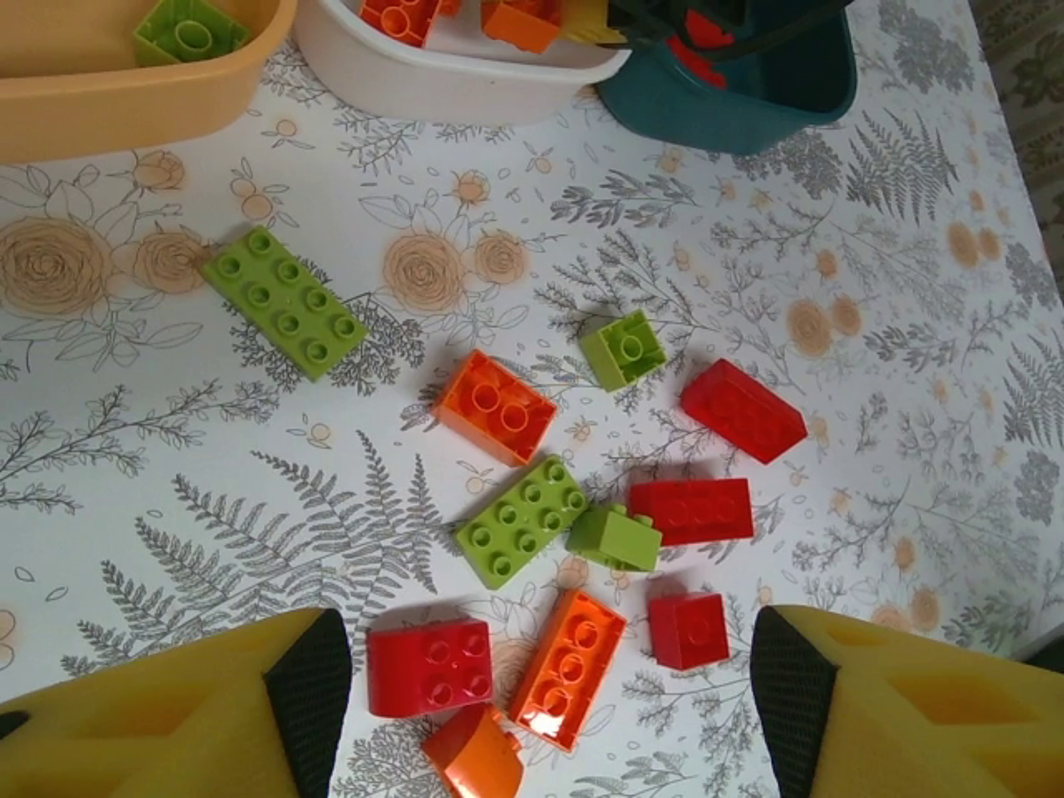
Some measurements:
Input: What is the true 3D distance from the loose brick located at <519, 521> to the long green brick located at <283, 300>? (in centimetres) Leave out the unit.
Output: 14.0
Input: Which is farther out, the loose brick located at <519, 521> or the table located at <930, 334>?
Output: table
Input: Quick check: width of the loose brick located at <519, 521>? (in centimetres) Leave out the unit.
Output: 2.9
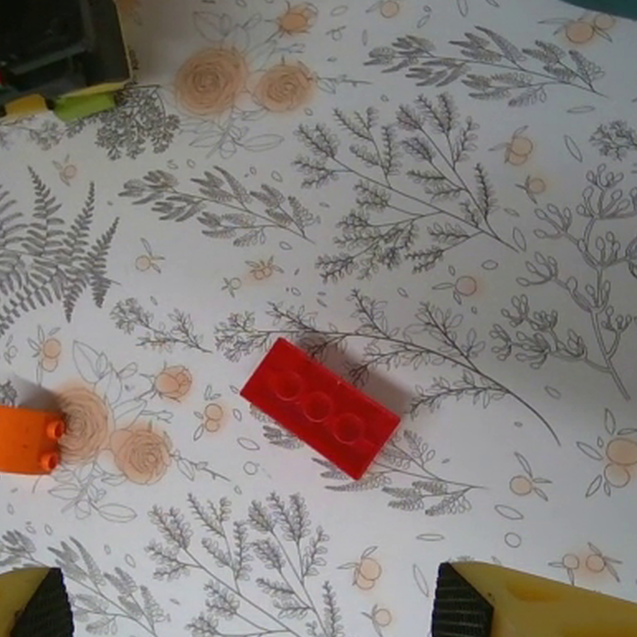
Input: What is the true 3D distance from the orange lego located at <12, 440> to the red lego located at <320, 406>? (in centimetres) Leave out the unit.
Output: 15.0
Input: Quick check: width of the red lego located at <320, 406>? (in centimetres) Leave out the unit.
Output: 3.2
